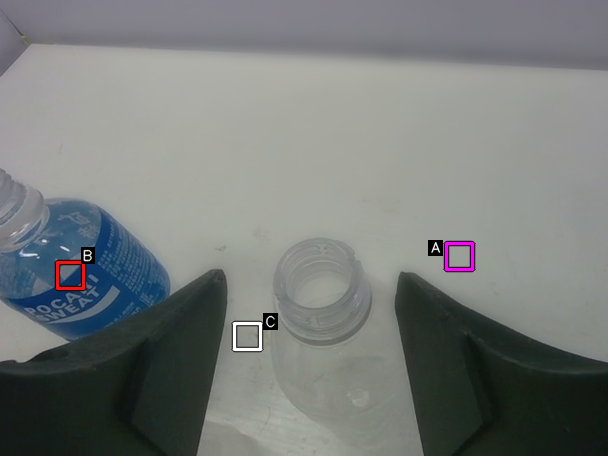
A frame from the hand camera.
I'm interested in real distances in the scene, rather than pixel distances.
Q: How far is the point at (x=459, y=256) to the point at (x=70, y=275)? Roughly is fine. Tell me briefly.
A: Roughly 11 inches in a straight line.
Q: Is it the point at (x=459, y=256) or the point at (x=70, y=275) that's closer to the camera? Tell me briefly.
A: The point at (x=70, y=275) is closer to the camera.
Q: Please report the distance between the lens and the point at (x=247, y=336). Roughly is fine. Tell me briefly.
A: I'd say 13 inches.
